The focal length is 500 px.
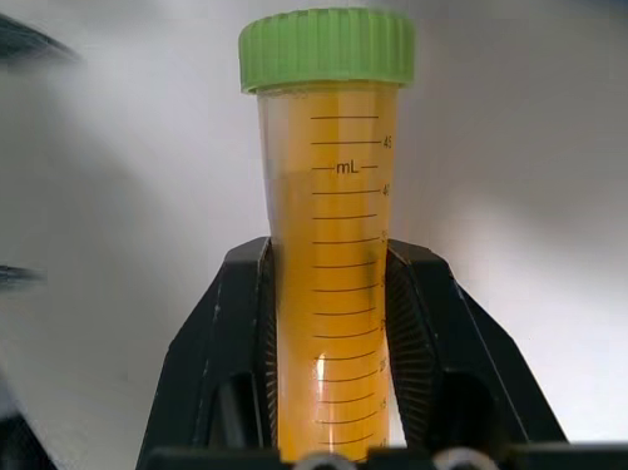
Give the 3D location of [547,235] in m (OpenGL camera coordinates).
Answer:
(0.058, 0.000, -0.126)

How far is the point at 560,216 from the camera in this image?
0.126 metres

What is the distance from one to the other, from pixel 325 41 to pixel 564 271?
0.280ft

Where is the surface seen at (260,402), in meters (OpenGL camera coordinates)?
(-0.007, -0.023, -0.066)

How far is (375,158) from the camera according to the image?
89 mm

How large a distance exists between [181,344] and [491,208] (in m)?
0.091

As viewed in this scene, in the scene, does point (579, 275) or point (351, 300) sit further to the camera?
point (579, 275)

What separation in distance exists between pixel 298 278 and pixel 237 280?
0.054ft

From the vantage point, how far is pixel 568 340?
0.412ft

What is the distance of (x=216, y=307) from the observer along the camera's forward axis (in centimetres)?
7.4

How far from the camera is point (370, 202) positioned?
9.0cm

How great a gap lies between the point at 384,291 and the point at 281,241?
0.076ft

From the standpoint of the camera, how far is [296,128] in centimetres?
8.6

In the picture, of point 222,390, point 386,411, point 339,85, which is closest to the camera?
point 222,390

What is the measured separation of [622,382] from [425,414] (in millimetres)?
78

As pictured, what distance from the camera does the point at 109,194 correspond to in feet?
0.603

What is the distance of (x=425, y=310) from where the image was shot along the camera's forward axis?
75mm

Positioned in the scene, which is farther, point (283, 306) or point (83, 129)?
point (83, 129)

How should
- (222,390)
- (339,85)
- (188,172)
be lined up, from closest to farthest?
(222,390) → (339,85) → (188,172)

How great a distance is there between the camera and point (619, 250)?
0.400ft

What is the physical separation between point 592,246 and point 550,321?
2.1cm

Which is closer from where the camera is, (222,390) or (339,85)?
(222,390)

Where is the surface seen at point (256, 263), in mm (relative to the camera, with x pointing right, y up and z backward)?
(-10, -5, -86)
